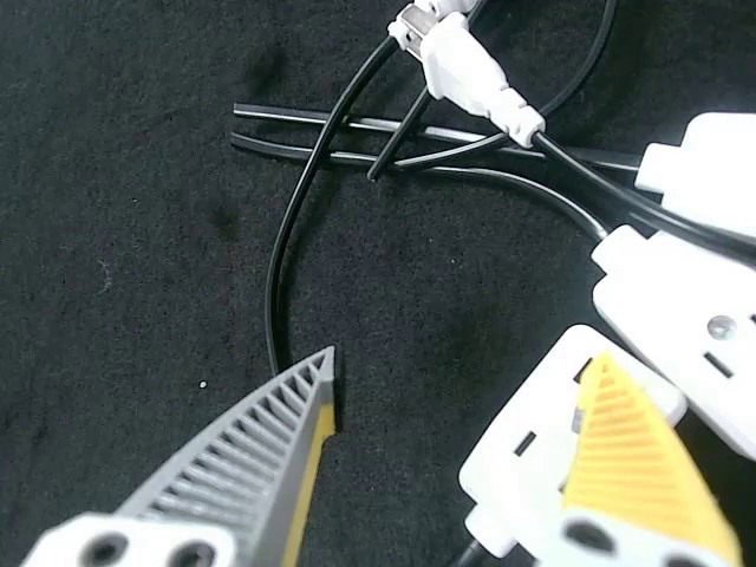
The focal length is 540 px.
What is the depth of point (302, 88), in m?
0.192
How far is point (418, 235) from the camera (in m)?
0.168
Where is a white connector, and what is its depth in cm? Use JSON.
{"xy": [463, 76], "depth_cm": 15.1}
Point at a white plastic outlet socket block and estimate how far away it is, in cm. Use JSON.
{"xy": [515, 471], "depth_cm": 13.3}
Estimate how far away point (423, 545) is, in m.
0.157
